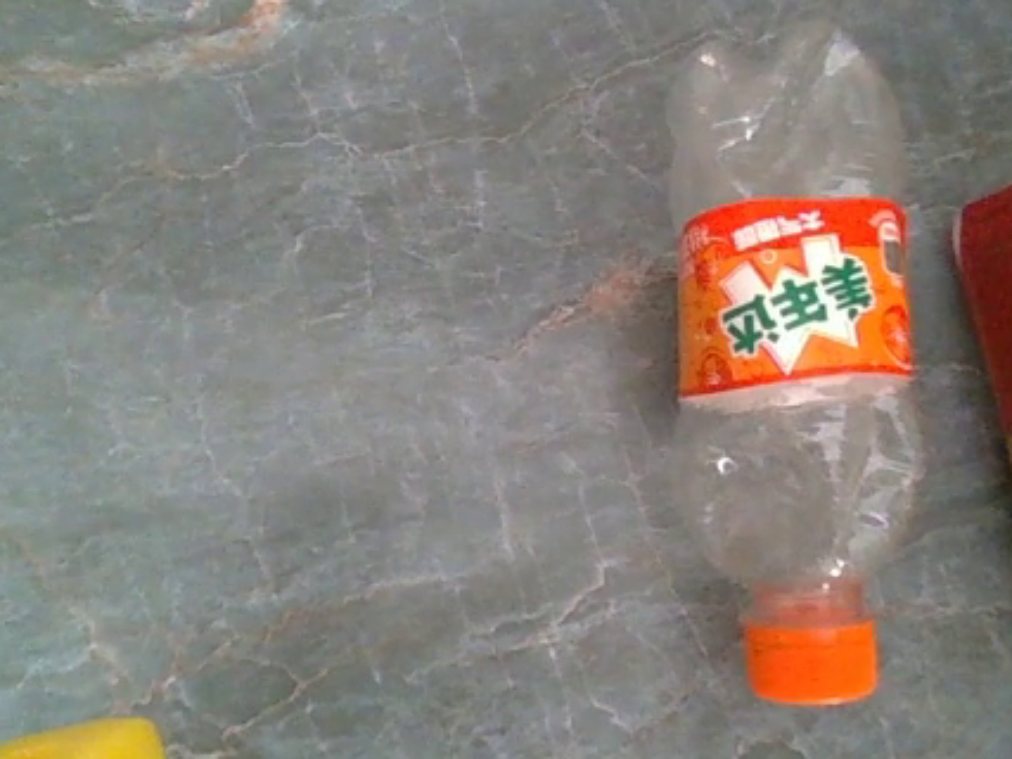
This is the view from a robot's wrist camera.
How broad is the orange cap seen at (797, 665)?
0.7 in
What is the length of the orange cap seen at (797, 665) at its widest or tallest, whichever is longer?
1.1 in
So how far away from us is the orange cap seen at (797, 665) in this picture?
8.3 in
